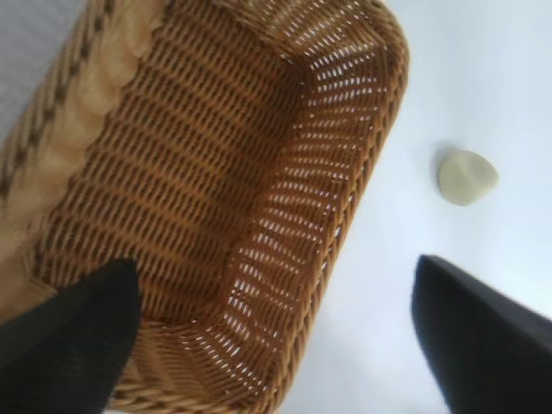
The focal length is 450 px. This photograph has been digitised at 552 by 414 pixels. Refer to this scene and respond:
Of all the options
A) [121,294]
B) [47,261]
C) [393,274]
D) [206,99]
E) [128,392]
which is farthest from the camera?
[393,274]

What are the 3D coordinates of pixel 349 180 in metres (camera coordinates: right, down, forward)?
(0.045, -0.010, 0.295)

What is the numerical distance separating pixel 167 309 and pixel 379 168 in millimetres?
240

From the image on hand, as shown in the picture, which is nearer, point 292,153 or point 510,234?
point 292,153

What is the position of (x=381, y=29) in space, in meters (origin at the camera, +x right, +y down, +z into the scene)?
(0.067, -0.112, 0.302)

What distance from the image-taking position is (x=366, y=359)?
0.44m

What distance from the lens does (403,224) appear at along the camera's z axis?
0.46m

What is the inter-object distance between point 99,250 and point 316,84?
0.663 feet

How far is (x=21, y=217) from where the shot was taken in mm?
223

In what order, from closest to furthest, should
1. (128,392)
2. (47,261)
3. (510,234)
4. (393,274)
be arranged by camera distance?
(128,392) < (47,261) < (393,274) < (510,234)

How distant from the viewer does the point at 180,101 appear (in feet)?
1.01

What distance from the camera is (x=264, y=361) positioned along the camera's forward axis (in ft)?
0.91

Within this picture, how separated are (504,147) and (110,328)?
54.8cm

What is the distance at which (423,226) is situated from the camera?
1.564ft

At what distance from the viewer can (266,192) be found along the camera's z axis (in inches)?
13.60

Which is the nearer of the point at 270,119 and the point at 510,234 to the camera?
the point at 270,119

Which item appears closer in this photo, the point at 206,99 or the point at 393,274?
the point at 206,99

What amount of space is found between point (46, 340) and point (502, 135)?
564 millimetres

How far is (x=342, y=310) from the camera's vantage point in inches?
16.66

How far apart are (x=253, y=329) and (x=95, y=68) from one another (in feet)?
0.61

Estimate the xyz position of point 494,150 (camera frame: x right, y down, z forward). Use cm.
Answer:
(25.4, -5.4, 53.4)

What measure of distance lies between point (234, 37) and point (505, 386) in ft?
0.98

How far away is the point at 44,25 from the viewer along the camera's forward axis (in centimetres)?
27.8
